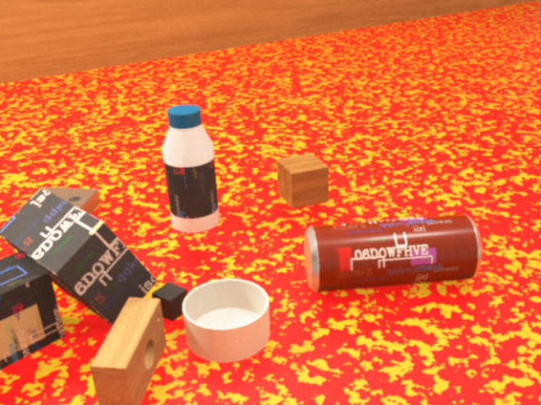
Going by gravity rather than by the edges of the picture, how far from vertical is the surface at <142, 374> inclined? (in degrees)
0

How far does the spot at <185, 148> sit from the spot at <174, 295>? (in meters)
0.150

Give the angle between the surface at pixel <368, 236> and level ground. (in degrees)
26

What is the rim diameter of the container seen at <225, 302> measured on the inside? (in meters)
0.058

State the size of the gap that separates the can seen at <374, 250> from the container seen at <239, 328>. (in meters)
0.043

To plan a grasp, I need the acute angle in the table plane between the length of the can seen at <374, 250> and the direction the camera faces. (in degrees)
86

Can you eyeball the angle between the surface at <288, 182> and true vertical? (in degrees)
0

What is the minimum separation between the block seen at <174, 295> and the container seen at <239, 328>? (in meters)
0.015

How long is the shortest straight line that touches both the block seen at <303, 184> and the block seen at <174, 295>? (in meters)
0.184

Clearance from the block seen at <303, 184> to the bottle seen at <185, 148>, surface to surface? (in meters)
0.073

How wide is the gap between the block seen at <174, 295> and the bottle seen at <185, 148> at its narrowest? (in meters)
0.113

